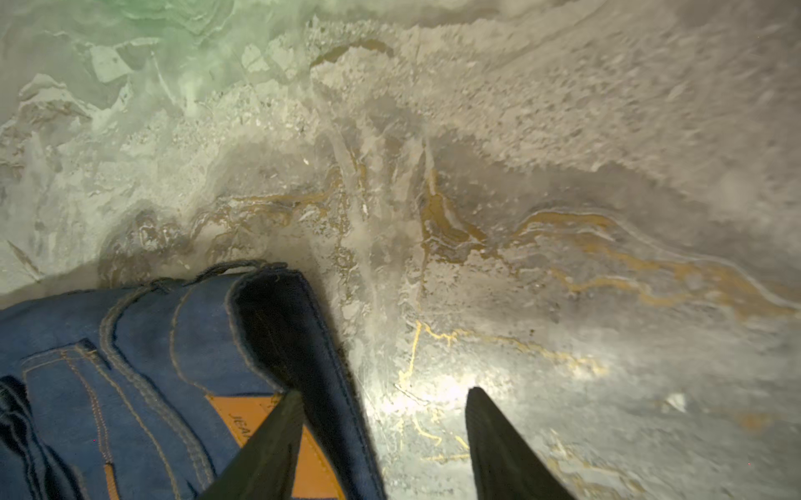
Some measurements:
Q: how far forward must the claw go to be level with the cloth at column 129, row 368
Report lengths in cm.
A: The forward distance from the fingertips along the gripper's pointing direction to the cloth at column 129, row 368 is 4.2 cm.
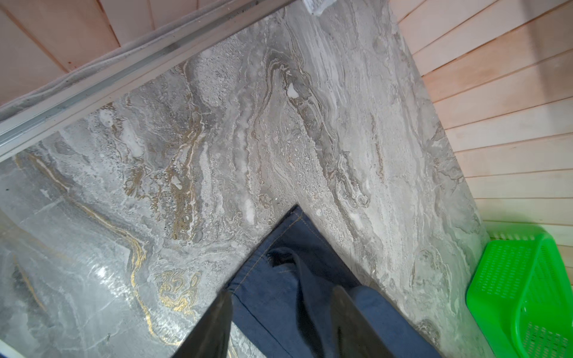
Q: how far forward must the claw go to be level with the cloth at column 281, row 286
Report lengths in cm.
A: The forward distance from the fingertips along the gripper's pointing direction to the cloth at column 281, row 286 is 13.7 cm.
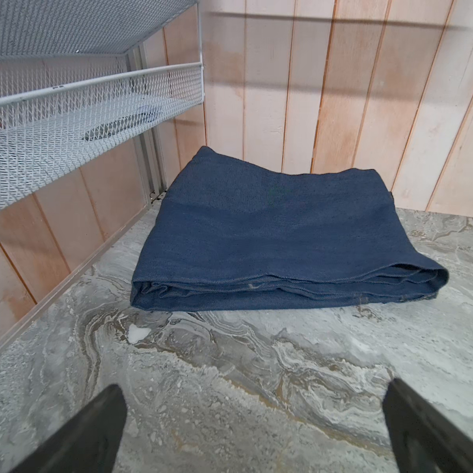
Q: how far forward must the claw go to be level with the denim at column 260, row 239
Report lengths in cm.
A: The forward distance from the fingertips along the gripper's pointing direction to the denim at column 260, row 239 is 24.0 cm.
